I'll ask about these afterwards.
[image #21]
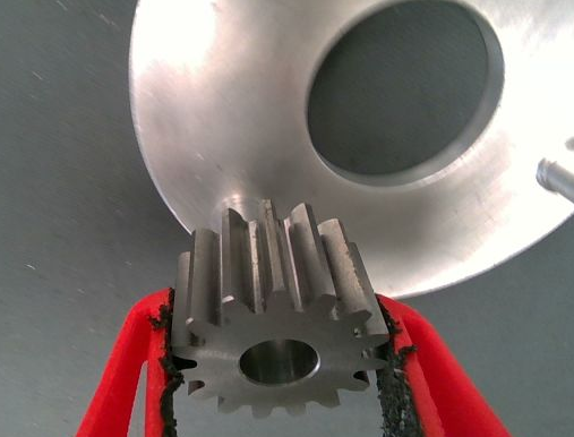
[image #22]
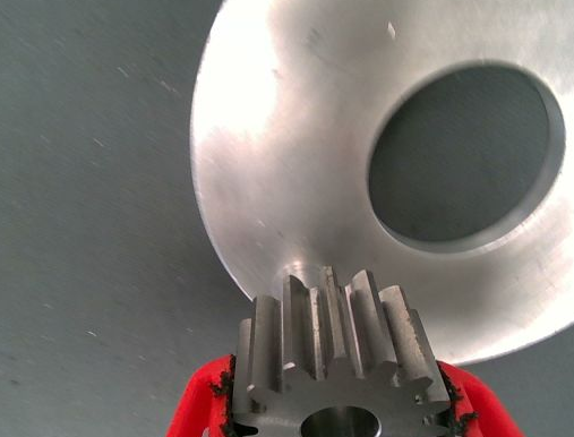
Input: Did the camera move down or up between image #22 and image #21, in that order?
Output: down
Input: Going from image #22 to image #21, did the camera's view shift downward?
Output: yes
